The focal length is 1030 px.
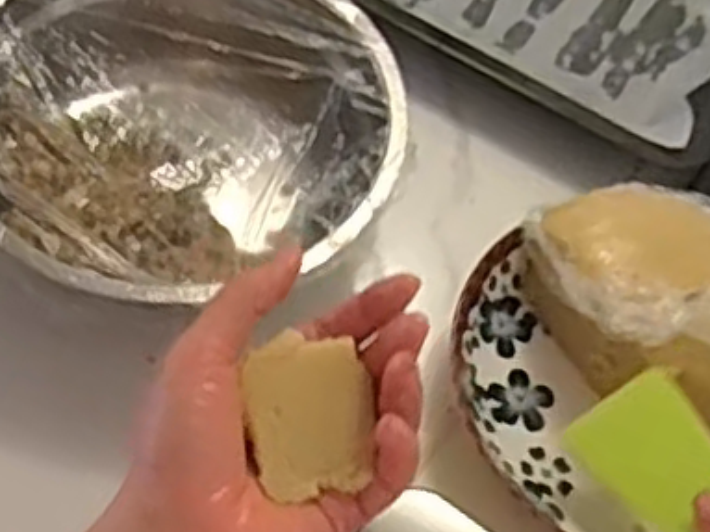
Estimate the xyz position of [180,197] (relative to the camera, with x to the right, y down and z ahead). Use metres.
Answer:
(-0.081, -0.032, 0.480)

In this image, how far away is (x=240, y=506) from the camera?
336 mm

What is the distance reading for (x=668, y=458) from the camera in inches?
17.84

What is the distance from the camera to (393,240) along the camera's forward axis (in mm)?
536

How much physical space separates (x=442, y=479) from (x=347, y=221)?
0.125 meters

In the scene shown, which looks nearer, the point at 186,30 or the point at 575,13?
the point at 186,30

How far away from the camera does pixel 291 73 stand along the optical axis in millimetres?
502

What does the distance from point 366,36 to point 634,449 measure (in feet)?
0.736

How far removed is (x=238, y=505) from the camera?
0.336 m

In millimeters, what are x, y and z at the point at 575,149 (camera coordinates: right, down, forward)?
(113, -59, 590)

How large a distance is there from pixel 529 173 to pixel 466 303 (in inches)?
4.74

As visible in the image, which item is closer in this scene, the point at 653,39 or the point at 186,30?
the point at 186,30

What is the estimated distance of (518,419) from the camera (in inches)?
19.11

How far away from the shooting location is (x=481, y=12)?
634 mm

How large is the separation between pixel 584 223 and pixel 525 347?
61 millimetres

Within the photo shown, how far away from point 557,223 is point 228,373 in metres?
0.207

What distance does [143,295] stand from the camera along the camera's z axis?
16.65 inches

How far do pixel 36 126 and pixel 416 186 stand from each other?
0.197m

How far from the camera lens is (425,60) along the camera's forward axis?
0.596m

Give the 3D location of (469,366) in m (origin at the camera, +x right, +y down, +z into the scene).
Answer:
(0.050, 0.046, 0.481)
